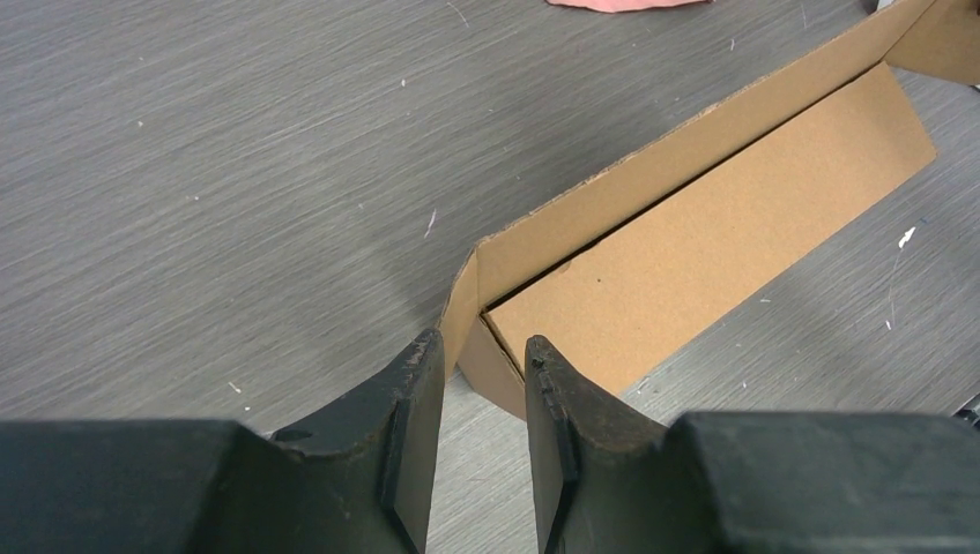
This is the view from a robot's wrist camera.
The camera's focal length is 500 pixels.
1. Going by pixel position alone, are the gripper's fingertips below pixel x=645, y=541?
no
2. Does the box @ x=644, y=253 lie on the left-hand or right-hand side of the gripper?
right
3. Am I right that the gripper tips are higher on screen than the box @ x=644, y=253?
no
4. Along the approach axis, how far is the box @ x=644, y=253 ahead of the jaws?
7 centimeters
